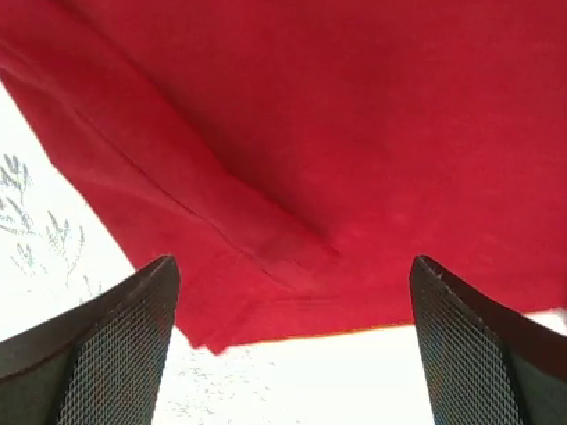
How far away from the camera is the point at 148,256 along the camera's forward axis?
225 millimetres

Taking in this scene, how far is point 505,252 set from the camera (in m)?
0.22

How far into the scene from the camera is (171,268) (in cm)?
14.0

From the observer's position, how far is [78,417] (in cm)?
8.4

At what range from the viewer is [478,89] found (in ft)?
0.61

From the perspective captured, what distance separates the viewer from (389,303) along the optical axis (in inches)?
9.38

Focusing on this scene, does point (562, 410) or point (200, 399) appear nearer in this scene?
point (562, 410)

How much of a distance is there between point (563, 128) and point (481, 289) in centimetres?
7.7

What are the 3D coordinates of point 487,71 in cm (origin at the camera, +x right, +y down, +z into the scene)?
(7.0, -4.8, 18.3)

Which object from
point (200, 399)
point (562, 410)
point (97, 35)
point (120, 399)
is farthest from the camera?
point (200, 399)

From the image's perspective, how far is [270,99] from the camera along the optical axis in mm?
184

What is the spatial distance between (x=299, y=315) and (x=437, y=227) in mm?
72

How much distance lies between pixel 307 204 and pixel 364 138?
0.110ft

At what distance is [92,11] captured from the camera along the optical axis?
0.17 metres

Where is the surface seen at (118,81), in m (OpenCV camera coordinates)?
(-0.055, -0.044, 0.183)

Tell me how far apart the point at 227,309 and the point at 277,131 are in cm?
8.9

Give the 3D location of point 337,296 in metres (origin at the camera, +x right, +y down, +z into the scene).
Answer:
(0.023, 0.036, 0.236)

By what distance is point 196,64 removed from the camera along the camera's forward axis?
7.09 inches

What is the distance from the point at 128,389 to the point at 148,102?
0.11 m

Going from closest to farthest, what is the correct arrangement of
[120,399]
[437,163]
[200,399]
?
1. [120,399]
2. [437,163]
3. [200,399]

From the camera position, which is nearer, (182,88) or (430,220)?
(182,88)

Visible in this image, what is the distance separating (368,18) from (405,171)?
5.9 cm

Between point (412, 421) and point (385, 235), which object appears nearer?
point (385, 235)
